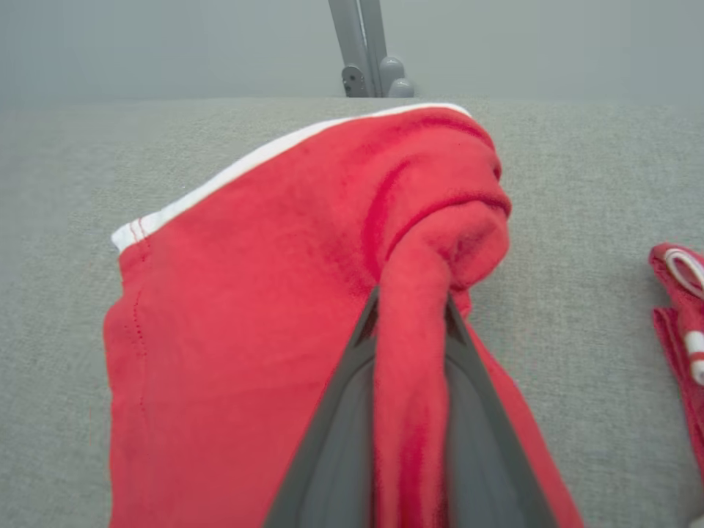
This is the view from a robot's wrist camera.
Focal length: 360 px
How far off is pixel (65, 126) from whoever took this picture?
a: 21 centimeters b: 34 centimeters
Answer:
b
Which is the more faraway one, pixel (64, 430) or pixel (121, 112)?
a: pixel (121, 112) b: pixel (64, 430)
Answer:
a
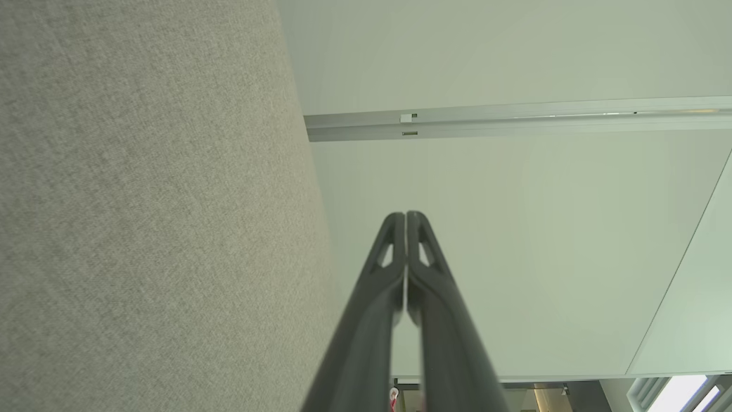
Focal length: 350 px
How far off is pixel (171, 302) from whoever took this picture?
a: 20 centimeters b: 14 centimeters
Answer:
a
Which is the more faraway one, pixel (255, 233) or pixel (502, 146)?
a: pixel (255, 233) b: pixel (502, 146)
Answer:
b
